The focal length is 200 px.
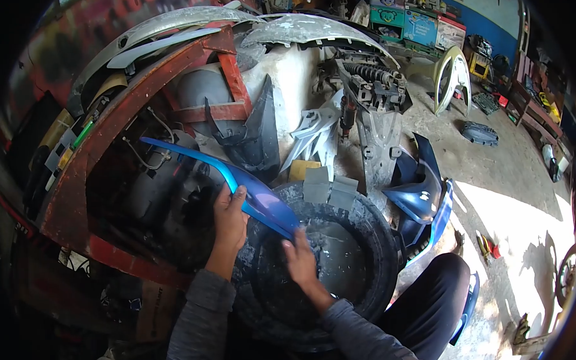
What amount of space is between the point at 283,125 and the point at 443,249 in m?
0.936

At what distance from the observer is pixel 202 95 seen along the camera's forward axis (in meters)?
0.863

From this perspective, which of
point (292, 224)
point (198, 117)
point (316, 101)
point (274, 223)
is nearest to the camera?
point (274, 223)

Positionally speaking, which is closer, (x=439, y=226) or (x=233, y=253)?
(x=233, y=253)

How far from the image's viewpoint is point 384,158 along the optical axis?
0.656m

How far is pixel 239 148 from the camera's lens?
2.679ft

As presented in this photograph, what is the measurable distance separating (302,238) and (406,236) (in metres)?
0.411

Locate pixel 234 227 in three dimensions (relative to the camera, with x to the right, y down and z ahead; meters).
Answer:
(-0.092, 0.082, 0.323)

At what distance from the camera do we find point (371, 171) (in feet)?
2.279

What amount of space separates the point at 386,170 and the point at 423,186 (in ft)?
0.526

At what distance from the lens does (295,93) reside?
88.2 cm

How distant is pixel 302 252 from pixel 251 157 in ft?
1.688

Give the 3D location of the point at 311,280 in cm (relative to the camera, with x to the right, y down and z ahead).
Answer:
(5.3, 22.2, 39.4)

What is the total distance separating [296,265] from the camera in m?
0.420

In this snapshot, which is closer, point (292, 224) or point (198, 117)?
point (292, 224)

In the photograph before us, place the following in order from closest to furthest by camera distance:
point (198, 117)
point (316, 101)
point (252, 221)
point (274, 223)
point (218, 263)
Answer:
point (218, 263), point (274, 223), point (252, 221), point (198, 117), point (316, 101)

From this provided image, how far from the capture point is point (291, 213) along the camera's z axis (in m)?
0.510

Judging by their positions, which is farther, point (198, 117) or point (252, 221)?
point (198, 117)

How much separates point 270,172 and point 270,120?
0.800ft

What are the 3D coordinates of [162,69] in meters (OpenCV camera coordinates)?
(-0.309, -0.278, 0.354)

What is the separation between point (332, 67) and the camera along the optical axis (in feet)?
3.482

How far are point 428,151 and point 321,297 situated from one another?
89.4 cm

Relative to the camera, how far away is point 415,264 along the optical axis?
594 mm
